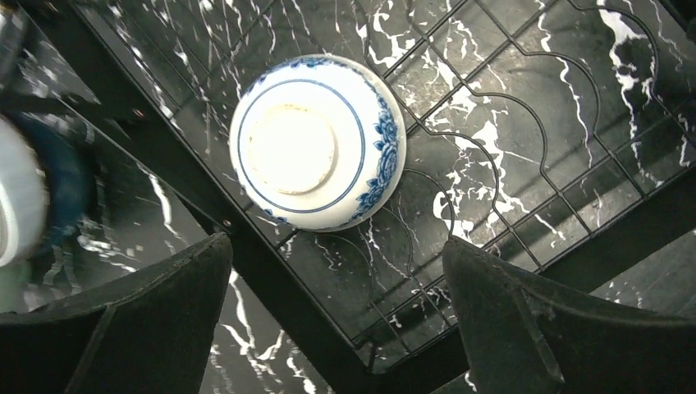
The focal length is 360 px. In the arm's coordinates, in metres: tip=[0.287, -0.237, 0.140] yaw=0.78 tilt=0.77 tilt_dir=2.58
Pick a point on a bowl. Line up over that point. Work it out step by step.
Bowl: at (318, 130)
Going straight down, the gripper lands at: (359, 218)
Offset right in the picture ≈ -0.019 m
Offset up in the picture ≈ 0.049 m
Picture right, in the arm's axes = (cos(yaw), sin(yaw)) = (cos(0.78), sin(0.78)) = (0.711, 0.703)
Picture up, in the arm's axes = (-sin(yaw), cos(yaw)) = (-0.703, 0.711)
Move = offset right × picture right + offset up × picture up = -0.019 × (0.711, 0.703) + 0.049 × (-0.703, 0.711) = (-0.048, 0.021) m
Target = tip + move = (0.287, -0.237) + (-0.048, 0.021) = (0.239, -0.216) m
Distance to move = √((-0.048)² + 0.021²) = 0.052 m
Already lined up (within 0.02 m)? 0.052 ≥ 0.02, so no
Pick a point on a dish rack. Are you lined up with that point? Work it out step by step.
Dish rack: at (397, 355)
Going straight down, the gripper lands at: (359, 218)
Offset right in the picture ≈ 0.021 m
Offset up in the picture ≈ -0.122 m
Picture right, in the arm's axes = (cos(yaw), sin(yaw)) = (cos(0.78), sin(0.78)) = (0.711, 0.703)
Picture up, in the arm's axes = (-sin(yaw), cos(yaw)) = (-0.703, 0.711)
Move = offset right × picture right + offset up × picture up = 0.021 × (0.711, 0.703) + (-0.122) × (-0.703, 0.711) = (0.101, -0.072) m
Target = tip + move = (0.287, -0.237) + (0.101, -0.072) = (0.388, -0.309) m
Distance to move = √(0.101² + (-0.072)²) = 0.124 m
Lined up (within 0.02 m)? 0.124 ≥ 0.02, so no
